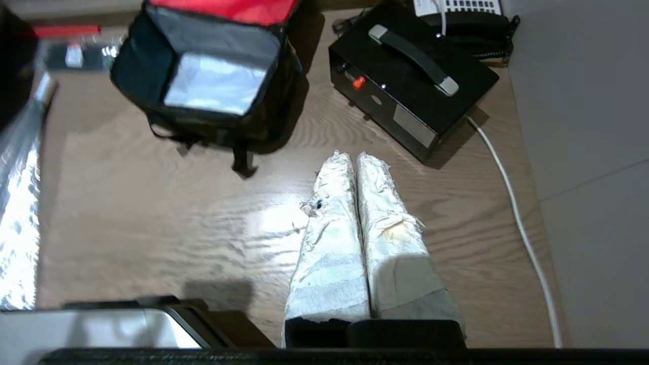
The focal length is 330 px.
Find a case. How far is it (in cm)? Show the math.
Pixel: (385, 75)
Endpoints: (351, 25), (461, 120)
Size in pixels = sqrt((461 - 351)**2 + (120 - 25)**2) = 145 px
Real size ~ 28.5 cm
Distance = focal length * real size / size in pixels = 330 * 28.5 / 145 = 64.9 cm
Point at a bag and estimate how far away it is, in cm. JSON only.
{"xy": [203, 123], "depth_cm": 61.9}
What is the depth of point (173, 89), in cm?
78.6
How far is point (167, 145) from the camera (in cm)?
75.5
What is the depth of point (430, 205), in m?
0.69
